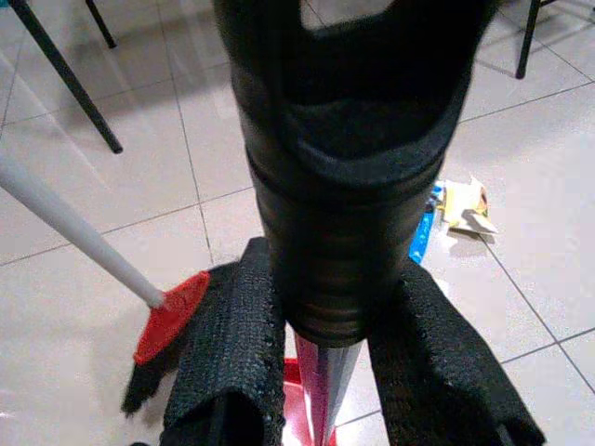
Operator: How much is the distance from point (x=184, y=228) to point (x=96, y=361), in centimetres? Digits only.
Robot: 32.0
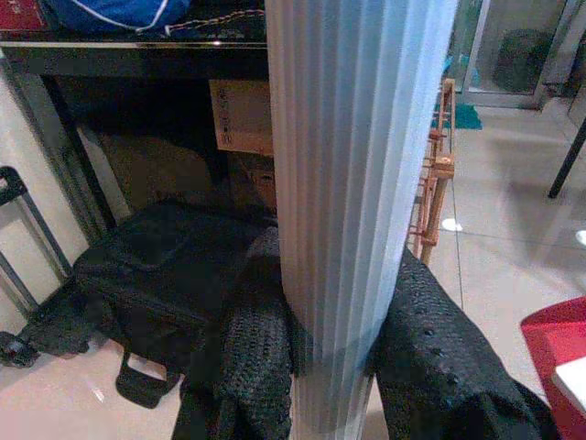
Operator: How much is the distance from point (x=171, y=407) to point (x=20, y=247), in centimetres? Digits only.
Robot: 57.6
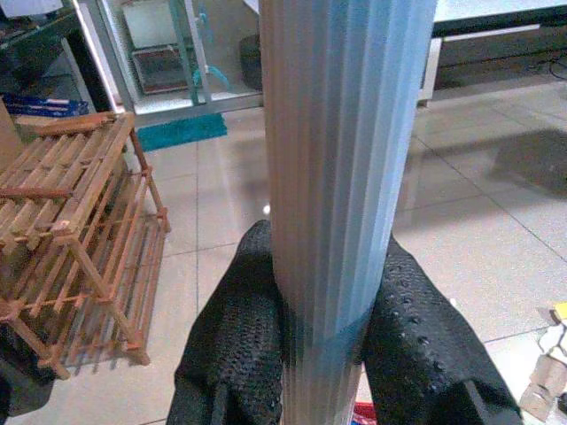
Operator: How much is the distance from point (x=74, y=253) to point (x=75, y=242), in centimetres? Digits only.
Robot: 2.6
